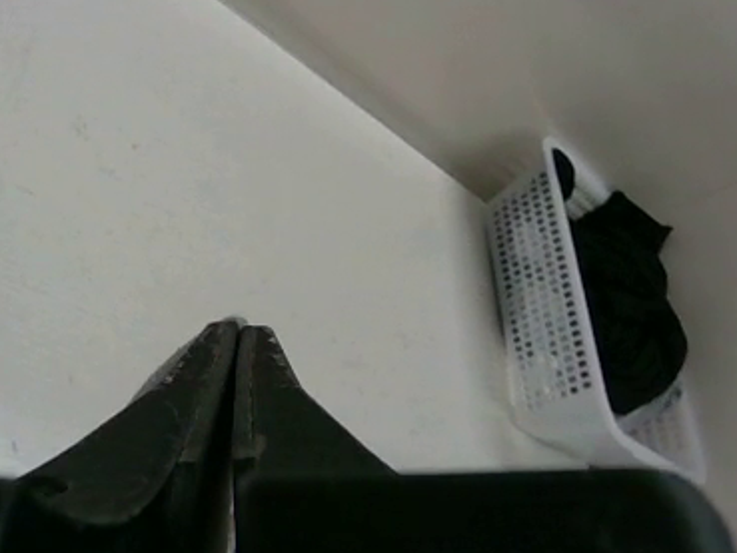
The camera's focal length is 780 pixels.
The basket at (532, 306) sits 81.8 centimetres from the camera.
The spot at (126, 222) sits 47.9 centimetres from the camera.
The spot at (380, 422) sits 62.0 centimetres from the camera.
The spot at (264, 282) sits 56.7 centimetres from the camera.
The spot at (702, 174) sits 95.5 centimetres from the camera.
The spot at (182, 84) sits 57.0 centimetres from the camera.
